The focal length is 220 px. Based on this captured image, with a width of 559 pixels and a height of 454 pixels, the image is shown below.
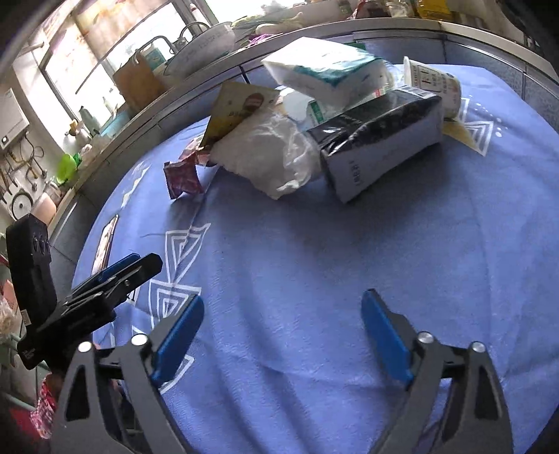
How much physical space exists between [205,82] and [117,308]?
2.270 feet

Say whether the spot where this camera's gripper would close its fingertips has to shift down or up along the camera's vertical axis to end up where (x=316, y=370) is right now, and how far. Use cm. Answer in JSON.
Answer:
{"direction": "down", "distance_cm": 4.4}

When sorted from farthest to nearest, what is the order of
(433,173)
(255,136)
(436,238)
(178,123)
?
(178,123), (255,136), (433,173), (436,238)

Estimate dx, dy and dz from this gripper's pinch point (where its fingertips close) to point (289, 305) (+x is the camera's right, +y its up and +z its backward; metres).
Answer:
(0.004, -0.009, -0.011)

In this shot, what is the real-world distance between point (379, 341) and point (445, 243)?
8.6cm

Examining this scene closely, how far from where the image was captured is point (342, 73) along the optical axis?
124 mm

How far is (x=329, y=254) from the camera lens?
0.149 meters

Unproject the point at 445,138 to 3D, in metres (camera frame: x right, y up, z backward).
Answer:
(0.167, 0.101, -0.154)

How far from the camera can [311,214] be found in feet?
0.567

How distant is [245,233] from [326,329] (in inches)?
4.26

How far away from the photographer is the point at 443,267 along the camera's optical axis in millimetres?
110

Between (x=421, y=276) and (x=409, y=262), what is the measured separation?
1.3 centimetres

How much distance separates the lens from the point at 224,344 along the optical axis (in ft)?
0.466

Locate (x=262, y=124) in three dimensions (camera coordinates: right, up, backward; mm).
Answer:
(-18, 109, -187)

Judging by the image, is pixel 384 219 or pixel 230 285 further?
pixel 230 285

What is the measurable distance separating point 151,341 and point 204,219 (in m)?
0.173

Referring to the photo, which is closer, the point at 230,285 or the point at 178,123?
the point at 230,285

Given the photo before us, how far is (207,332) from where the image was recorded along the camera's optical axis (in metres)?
0.153

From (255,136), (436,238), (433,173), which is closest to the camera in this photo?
(436,238)

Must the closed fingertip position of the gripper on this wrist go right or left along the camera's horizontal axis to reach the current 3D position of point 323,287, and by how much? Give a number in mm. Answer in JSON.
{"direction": "right", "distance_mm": 26}

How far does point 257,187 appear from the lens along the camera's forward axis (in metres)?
0.195

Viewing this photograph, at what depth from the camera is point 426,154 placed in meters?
0.156

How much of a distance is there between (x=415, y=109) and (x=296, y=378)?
21.4 centimetres

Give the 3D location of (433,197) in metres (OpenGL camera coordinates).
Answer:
(0.118, 0.031, -0.135)

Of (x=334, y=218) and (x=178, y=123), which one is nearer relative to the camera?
(x=334, y=218)

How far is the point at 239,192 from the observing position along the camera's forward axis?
0.226 metres

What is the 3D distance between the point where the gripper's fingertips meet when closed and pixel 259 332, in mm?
34
